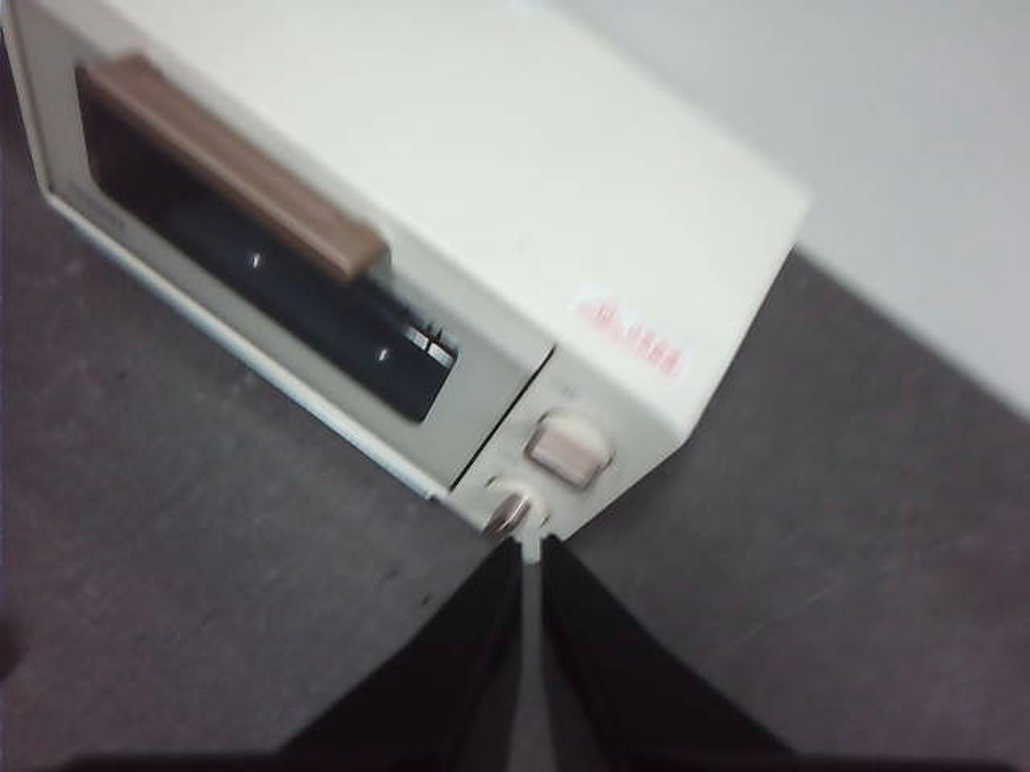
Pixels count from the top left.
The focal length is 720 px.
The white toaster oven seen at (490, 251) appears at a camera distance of 292 mm.
